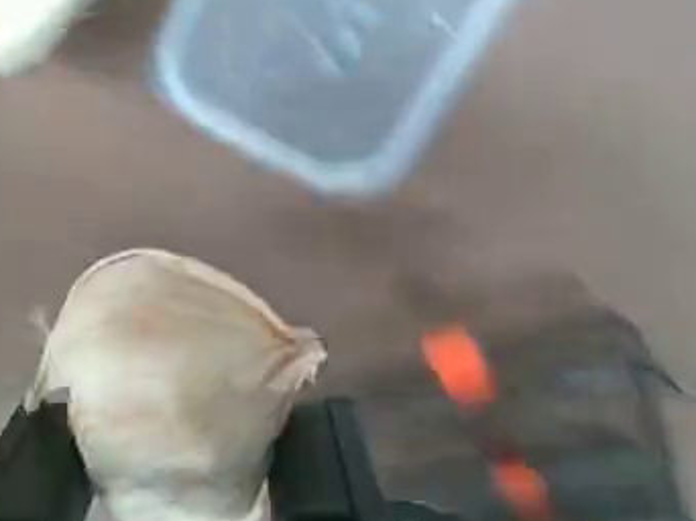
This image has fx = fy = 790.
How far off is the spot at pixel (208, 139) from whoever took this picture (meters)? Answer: 0.33 m from the camera.
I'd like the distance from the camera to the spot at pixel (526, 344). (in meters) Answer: The depth is 0.37 m.
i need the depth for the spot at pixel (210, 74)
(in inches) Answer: Roughly 13 in from the viewpoint.
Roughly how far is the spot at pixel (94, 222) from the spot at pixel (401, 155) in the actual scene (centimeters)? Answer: ~14 cm
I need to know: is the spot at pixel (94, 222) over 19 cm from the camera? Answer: yes
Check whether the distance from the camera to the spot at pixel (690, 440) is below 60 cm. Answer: yes
